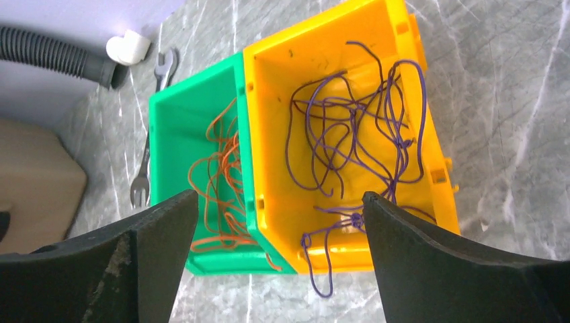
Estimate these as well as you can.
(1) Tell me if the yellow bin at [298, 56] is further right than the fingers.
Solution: Yes.
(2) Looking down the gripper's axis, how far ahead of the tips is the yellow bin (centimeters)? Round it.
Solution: 13
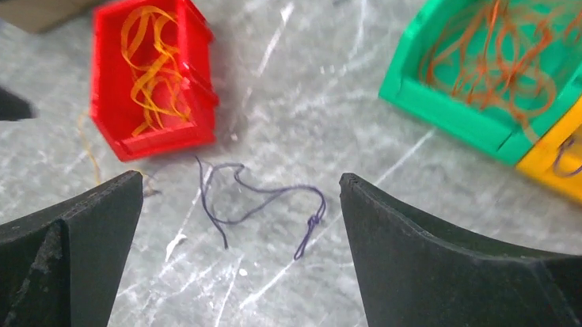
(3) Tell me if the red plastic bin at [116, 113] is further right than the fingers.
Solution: No.
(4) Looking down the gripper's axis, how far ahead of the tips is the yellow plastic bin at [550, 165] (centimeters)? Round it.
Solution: 6
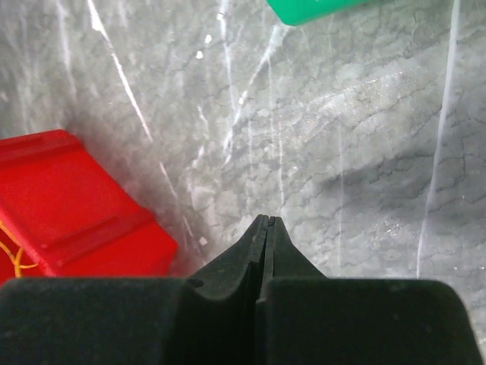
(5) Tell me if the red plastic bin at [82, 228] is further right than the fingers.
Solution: No.
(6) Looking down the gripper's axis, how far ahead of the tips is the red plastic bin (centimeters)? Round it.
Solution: 3
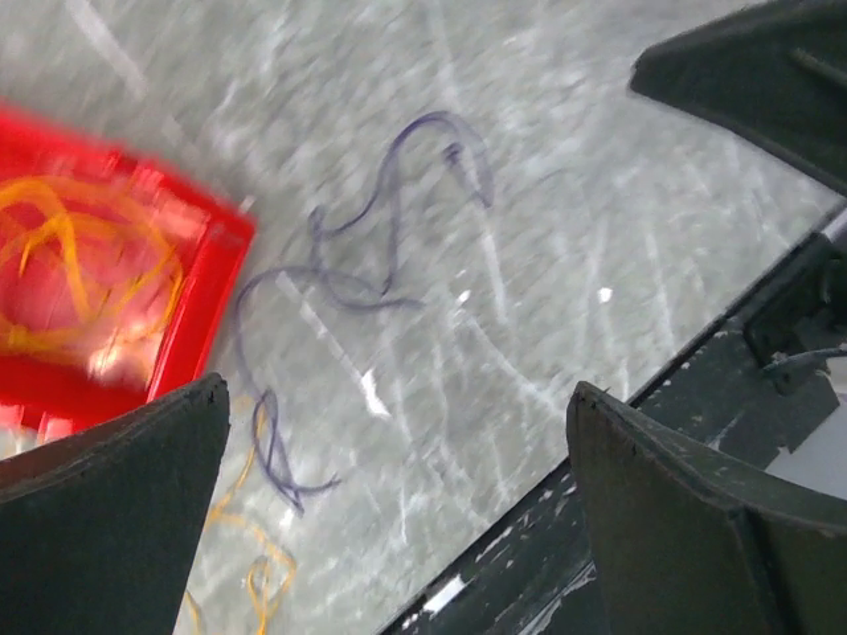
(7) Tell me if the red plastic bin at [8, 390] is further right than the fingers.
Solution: No.
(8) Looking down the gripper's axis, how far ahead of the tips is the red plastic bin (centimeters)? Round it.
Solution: 5
